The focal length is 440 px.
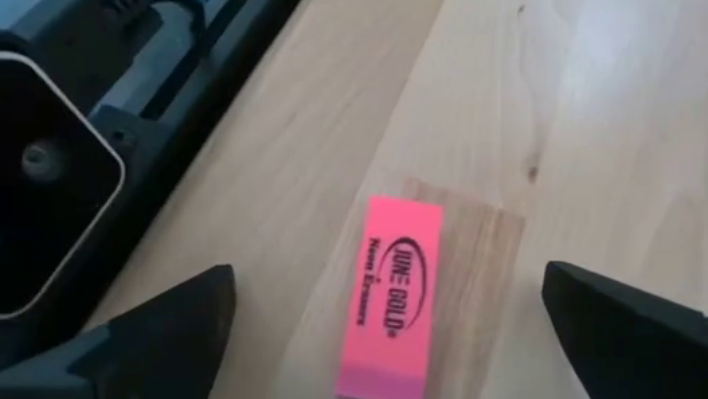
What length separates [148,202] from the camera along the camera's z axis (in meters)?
0.119

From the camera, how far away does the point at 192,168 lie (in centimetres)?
12.8

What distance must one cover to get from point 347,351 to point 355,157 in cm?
5.7

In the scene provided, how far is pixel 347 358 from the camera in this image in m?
0.098

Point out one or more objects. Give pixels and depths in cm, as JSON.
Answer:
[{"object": "pink eraser", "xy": [392, 300], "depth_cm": 10.4}]

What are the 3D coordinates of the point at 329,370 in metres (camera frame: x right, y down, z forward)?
(-0.006, 0.041, 0.103)

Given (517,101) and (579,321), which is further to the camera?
(517,101)

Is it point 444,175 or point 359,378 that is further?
point 444,175

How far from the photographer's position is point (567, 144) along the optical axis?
0.133 m

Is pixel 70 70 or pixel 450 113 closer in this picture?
pixel 70 70

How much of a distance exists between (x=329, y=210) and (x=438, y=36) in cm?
7.6

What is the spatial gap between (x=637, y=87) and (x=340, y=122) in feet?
0.325

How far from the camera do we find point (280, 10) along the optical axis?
0.157 m

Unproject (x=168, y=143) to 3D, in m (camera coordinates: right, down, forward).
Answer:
(-0.053, -0.016, 0.126)

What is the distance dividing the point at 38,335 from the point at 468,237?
10.8 cm

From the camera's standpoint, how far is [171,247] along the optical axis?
0.382 feet

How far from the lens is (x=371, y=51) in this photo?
0.150m

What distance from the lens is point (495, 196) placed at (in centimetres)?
12.5
